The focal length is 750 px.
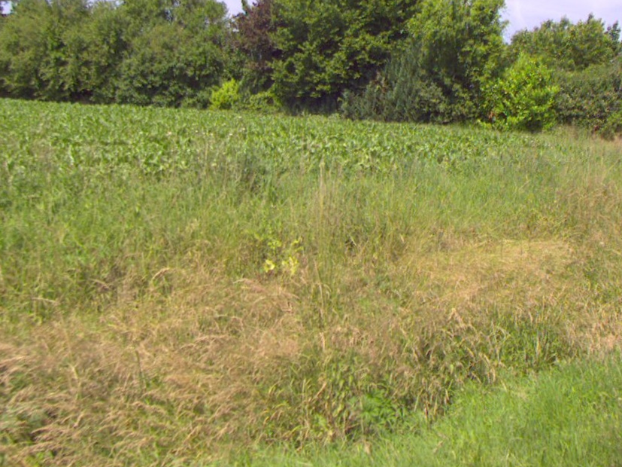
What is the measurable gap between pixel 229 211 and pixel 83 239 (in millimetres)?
1513

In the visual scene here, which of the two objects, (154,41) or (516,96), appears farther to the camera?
(154,41)

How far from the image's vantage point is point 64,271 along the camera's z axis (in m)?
5.69

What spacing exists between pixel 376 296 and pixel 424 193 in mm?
3373

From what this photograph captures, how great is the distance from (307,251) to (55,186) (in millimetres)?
2522

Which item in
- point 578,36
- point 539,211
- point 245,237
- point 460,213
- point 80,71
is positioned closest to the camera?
point 245,237

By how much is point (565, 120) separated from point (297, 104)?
36.7 ft

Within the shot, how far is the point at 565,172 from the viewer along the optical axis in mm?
12941

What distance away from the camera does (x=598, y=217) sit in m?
9.72

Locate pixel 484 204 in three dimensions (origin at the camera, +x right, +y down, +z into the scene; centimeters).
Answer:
(242, -40, 1052)

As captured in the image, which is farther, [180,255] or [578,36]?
[578,36]

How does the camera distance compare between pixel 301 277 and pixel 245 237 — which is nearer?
pixel 301 277

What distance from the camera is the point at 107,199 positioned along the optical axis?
7101 mm

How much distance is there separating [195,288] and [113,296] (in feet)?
2.22

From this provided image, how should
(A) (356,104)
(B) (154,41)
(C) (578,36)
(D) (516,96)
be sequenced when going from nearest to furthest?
(D) (516,96) → (A) (356,104) → (B) (154,41) → (C) (578,36)

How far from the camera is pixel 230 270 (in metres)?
7.04

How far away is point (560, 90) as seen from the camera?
26085 mm

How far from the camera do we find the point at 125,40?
36060 millimetres

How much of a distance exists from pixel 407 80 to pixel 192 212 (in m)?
22.5

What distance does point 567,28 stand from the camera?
152ft

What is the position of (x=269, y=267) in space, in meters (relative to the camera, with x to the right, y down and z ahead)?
(-0.40, 0.32, 7.23)

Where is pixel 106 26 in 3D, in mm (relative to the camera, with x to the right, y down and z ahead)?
(-9875, -9552, 35217)

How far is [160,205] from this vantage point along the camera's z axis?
7271 mm
